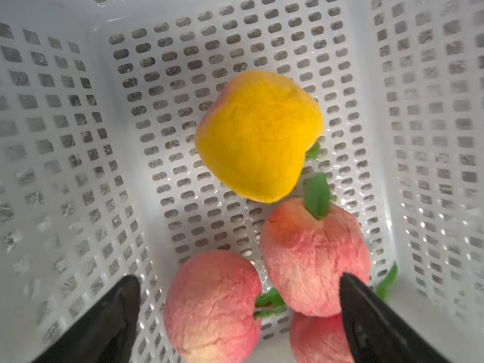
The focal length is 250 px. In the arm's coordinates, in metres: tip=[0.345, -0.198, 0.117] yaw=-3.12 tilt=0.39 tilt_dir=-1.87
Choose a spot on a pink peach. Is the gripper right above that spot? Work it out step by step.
Pink peach: at (318, 339)
Spot straight below the gripper: (225, 205)
Gap right in the image ≈ 0.057 m
Gap up in the image ≈ -0.071 m
Image right, in the arm's axes = (cos(yaw), sin(yaw)) = (cos(-3.12), sin(-3.12)) = (-1.000, -0.022)
Image up, in the arm's axes = (-sin(yaw), cos(yaw)) = (0.022, -1.000)
Move = gap right × image right + gap up × image up = 0.057 × (-1.000, -0.022) + (-0.071) × (0.022, -1.000) = (-0.059, 0.070) m
Goal = tip + move = (0.345, -0.198) + (-0.059, 0.070) = (0.286, -0.128) m
Length of the move = √((-0.059)² + 0.070²) = 0.092 m
Lined up (within 0.02 m)? 0.092 ≥ 0.02, so no
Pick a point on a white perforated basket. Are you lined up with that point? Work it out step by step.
White perforated basket: at (69, 53)
Spot straight below the gripper: (225, 205)
Gap right in the image ≈ -0.095 m
Gap up in the image ≈ 0.100 m
Image right, in the arm's axes = (cos(yaw), sin(yaw)) = (cos(-3.12), sin(-3.12)) = (-1.000, -0.022)
Image up, in the arm's axes = (-sin(yaw), cos(yaw)) = (0.022, -1.000)
Move = gap right × image right + gap up × image up = -0.095 × (-1.000, -0.022) + 0.100 × (0.022, -1.000) = (0.097, -0.098) m
Goal = tip + move = (0.345, -0.198) + (0.097, -0.098) = (0.442, -0.296) m
Length of the move = √(0.097² + (-0.098)²) = 0.138 m
Lined up (within 0.02 m)? 0.138 ≥ 0.02, so no
